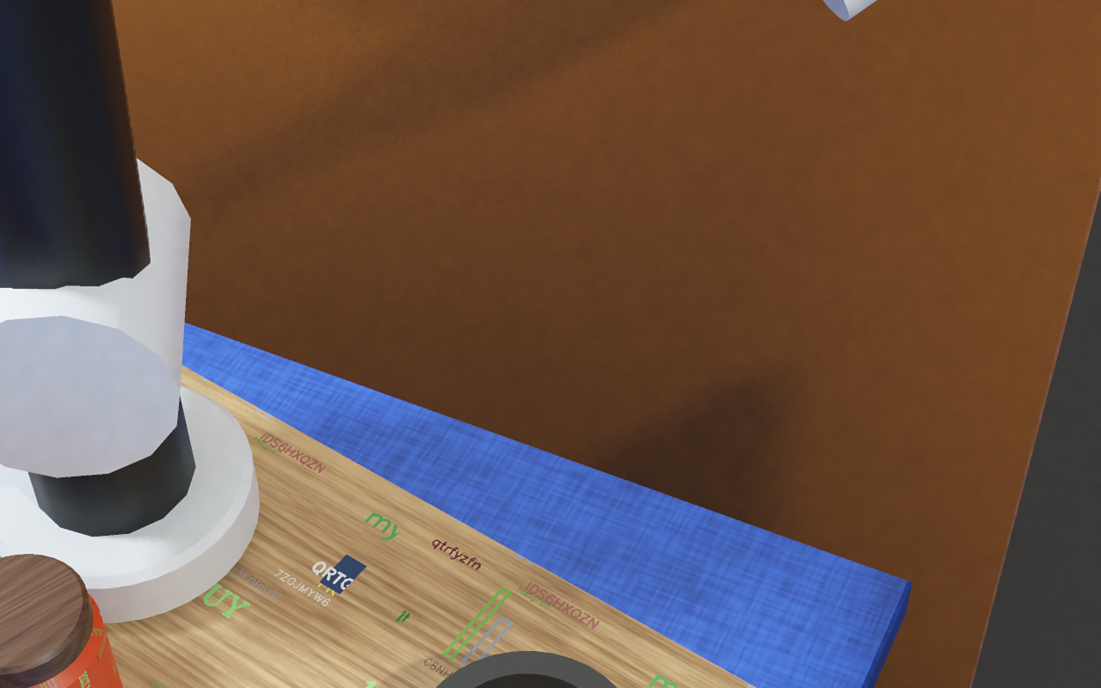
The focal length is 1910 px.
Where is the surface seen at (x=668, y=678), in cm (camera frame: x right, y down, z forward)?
(5.5, 15.6, 88.8)

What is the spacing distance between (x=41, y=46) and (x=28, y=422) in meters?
0.188

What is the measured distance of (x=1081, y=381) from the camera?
191.7 centimetres

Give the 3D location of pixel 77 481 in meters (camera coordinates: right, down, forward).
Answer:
(-0.217, 0.063, 0.876)

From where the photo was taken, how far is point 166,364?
0.805 metres

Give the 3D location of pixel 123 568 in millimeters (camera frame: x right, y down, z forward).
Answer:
(-200, 105, 892)

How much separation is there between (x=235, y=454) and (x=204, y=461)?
15mm

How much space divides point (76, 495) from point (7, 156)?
0.204 meters

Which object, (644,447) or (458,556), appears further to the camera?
(644,447)

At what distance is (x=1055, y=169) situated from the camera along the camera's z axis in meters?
1.103

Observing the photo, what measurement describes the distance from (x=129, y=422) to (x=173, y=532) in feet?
0.319

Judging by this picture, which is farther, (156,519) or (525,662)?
(156,519)

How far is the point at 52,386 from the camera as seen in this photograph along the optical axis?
31.76 inches

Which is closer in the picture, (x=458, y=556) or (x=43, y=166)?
(x=43, y=166)

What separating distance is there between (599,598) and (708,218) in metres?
0.399

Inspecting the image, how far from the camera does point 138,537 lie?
2.969 feet

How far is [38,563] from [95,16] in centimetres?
22.5

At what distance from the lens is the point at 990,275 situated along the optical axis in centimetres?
117.8

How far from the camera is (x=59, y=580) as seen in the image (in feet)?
2.538

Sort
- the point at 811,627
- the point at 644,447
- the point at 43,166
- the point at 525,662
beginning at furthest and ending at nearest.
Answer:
the point at 644,447 > the point at 811,627 > the point at 525,662 > the point at 43,166

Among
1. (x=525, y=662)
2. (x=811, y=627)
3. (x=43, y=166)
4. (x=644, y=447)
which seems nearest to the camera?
(x=43, y=166)

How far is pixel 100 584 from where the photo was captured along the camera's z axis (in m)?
0.889

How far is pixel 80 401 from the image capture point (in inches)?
32.07
